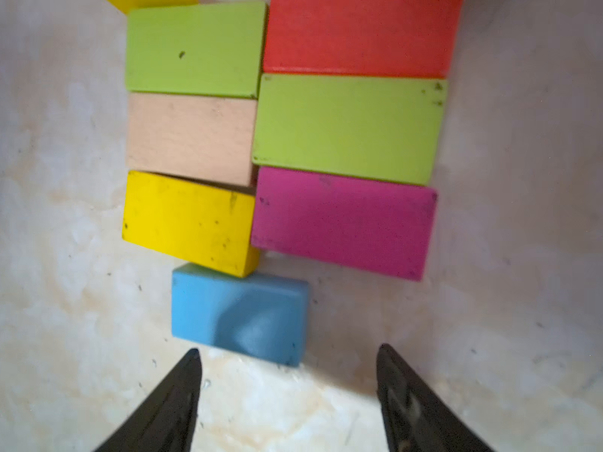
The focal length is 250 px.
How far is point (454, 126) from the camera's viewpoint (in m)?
0.09

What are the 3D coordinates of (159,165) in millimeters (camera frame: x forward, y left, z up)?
(101, 59, 23)

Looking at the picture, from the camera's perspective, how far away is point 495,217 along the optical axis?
0.303 ft

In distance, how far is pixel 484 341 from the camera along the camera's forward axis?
9.7cm

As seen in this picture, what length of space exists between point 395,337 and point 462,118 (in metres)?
0.08

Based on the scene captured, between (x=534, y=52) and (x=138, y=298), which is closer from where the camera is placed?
(x=534, y=52)

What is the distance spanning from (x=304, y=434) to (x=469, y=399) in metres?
0.07

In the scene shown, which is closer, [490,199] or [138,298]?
[490,199]

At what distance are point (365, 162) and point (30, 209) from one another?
189 millimetres

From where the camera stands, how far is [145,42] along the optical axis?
0.10 meters

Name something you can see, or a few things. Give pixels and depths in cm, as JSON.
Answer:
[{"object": "blue block", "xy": [239, 312], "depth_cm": 10.1}]

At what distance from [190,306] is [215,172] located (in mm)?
54

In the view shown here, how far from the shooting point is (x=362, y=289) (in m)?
0.10

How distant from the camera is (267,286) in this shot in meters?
0.10

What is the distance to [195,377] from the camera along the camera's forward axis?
92mm

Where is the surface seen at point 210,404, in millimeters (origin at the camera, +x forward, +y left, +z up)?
(124, 45, -82)

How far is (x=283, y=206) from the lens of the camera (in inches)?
3.62

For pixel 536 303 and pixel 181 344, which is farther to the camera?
pixel 181 344
